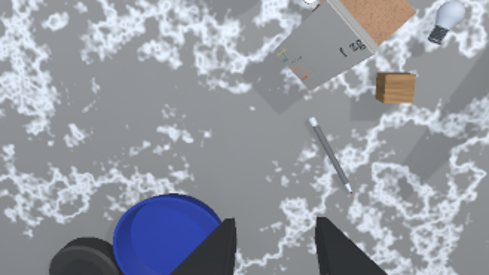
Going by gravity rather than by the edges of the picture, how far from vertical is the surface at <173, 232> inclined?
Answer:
90 deg
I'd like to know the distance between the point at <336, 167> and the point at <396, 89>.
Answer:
0.107 m
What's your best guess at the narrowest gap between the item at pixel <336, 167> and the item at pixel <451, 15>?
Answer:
0.138 m
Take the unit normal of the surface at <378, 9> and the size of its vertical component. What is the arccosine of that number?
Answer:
0 deg
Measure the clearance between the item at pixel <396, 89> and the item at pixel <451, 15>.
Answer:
0.037 m
